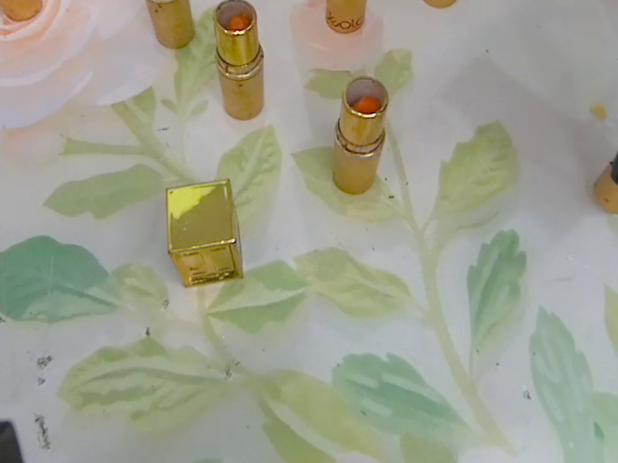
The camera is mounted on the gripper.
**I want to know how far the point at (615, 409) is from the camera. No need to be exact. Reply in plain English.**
The distance between the lens and the point at (615, 409) is 25 centimeters.

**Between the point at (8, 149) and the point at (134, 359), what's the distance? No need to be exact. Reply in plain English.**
A straight line from the point at (8, 149) to the point at (134, 359) would be 11 centimeters long.

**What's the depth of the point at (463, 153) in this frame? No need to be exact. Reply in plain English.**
From where the picture was taken, the point at (463, 153) is about 28 centimeters away.

